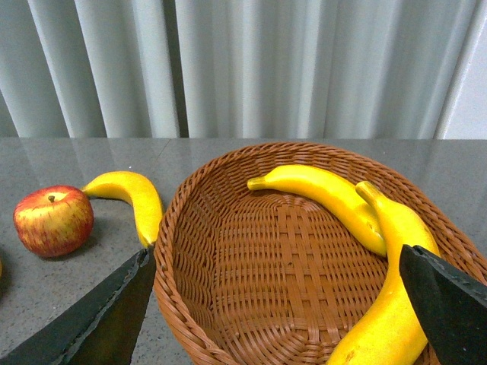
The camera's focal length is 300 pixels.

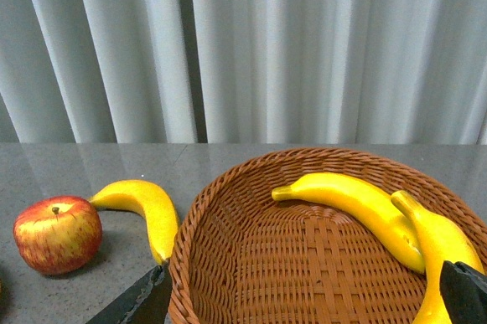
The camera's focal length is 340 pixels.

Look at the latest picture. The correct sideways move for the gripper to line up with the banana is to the left.
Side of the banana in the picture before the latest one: left.
